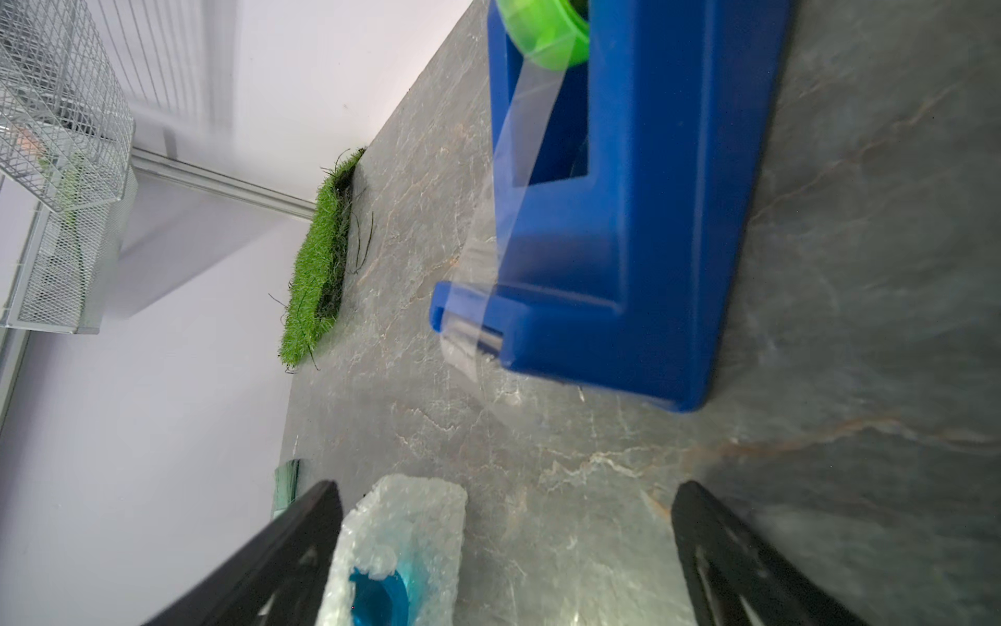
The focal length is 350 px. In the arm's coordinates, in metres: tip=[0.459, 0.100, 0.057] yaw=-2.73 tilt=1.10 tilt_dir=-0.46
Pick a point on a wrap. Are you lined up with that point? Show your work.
Wrap: pixel (400, 541)
Spot straight below the gripper: (603, 489)
Offset right in the picture ~ -0.089 m
Offset up in the picture ~ -0.030 m
Picture right, in the arm's axes = (cos(yaw), sin(yaw)) = (cos(-2.73), sin(-2.73)) = (-0.916, -0.400)
Picture up, in the arm's axes = (-sin(yaw), cos(yaw)) = (0.400, -0.916)
Move = offset right * picture right + offset up * picture up = -0.089 * (-0.916, -0.400) + (-0.030) * (0.400, -0.916) = (0.070, 0.063) m
New position = tip + move = (0.459, 0.100) + (0.070, 0.063) = (0.529, 0.163) m
Length of the move = sqrt(0.070**2 + 0.063**2) = 0.094 m
Lined up (within 0.02 m)? 0.094 >= 0.02, so no
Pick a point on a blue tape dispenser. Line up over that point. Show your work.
Blue tape dispenser: pixel (624, 243)
Spot straight below the gripper: (603, 489)
Offset right in the picture ~ 0.046 m
Offset up in the picture ~ 0.053 m
Picture right, in the arm's axes = (cos(yaw), sin(yaw)) = (cos(-2.73), sin(-2.73)) = (-0.916, -0.400)
Picture up, in the arm's axes = (-sin(yaw), cos(yaw)) = (0.400, -0.916)
Move = offset right * picture right + offset up * picture up = 0.046 * (-0.916, -0.400) + 0.053 * (0.400, -0.916) = (-0.021, -0.067) m
New position = tip + move = (0.459, 0.100) + (-0.021, -0.067) = (0.438, 0.033) m
Length of the move = sqrt((-0.021)**2 + (-0.067)**2) = 0.070 m
Lined up before moving (within 0.02 m)? 0.070 >= 0.02, so no
